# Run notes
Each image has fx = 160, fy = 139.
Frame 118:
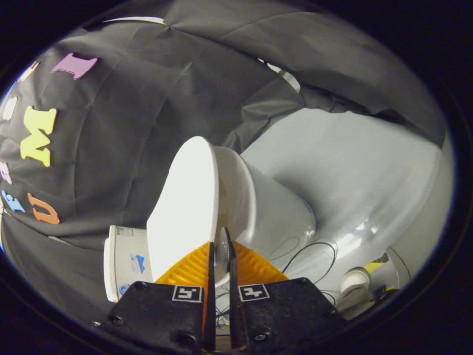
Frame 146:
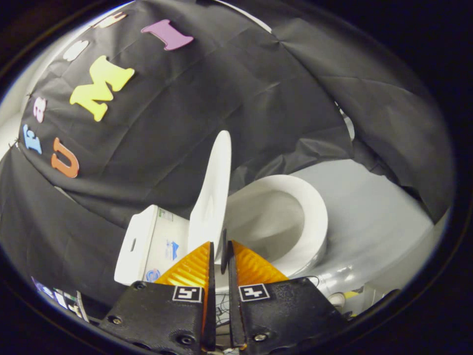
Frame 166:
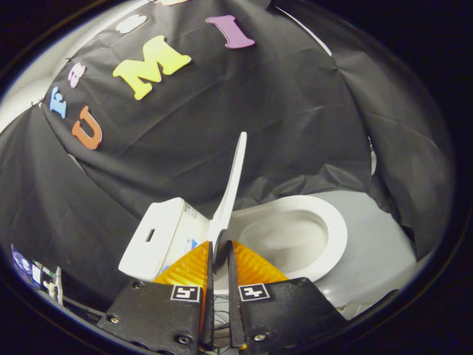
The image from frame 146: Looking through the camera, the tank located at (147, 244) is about 40.2 cm away.
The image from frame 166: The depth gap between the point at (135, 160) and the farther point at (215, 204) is 30.5 cm.
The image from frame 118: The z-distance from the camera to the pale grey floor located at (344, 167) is 39.3 cm.
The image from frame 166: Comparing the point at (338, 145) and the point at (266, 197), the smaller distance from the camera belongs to the point at (338, 145).
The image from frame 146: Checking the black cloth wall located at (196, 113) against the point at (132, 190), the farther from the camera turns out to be the point at (132, 190).
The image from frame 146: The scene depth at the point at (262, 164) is 109.6 cm.
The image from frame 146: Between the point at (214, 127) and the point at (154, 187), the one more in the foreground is the point at (214, 127).
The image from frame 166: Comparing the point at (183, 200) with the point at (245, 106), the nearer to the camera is the point at (183, 200).
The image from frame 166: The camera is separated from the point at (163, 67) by 57.8 cm.
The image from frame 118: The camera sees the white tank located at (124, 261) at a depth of 35.3 cm.
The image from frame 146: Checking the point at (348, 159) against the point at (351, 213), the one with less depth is the point at (351, 213).
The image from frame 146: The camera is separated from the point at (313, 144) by 83.1 cm.
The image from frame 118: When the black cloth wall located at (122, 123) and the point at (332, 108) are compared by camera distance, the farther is the black cloth wall located at (122, 123).
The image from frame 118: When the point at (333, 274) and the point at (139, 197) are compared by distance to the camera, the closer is the point at (333, 274).
